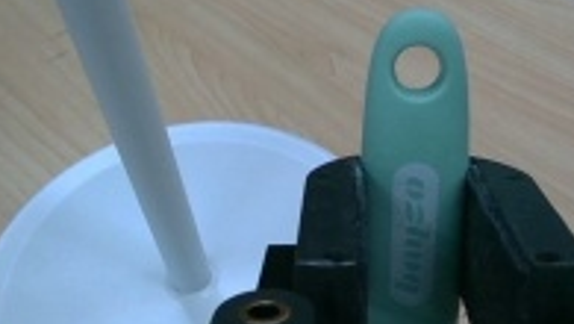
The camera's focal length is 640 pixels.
Okay, pixel (504, 157) versus pixel (419, 234): which one's closer to the camera?
Answer:
Pixel (419, 234)
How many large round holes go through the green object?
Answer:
Just one
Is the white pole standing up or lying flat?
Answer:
The white pole is standing up.
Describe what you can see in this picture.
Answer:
Black gripper jaws hold a green handle with a hole near its end and a pale label with lettering on it. Behind it, a white pole rises from a round white base. The surface underneath has a light wood grain.
